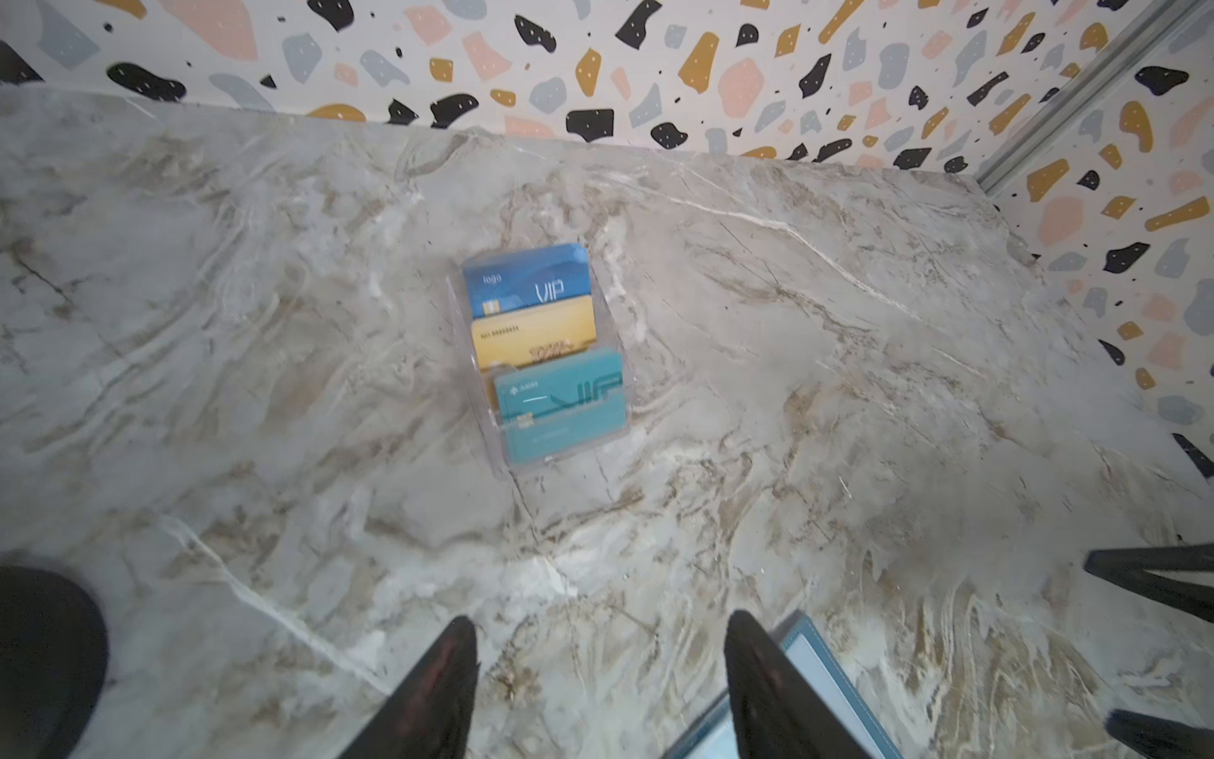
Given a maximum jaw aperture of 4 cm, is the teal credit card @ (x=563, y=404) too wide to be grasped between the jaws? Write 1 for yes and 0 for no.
1
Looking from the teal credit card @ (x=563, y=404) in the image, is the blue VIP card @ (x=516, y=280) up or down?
up
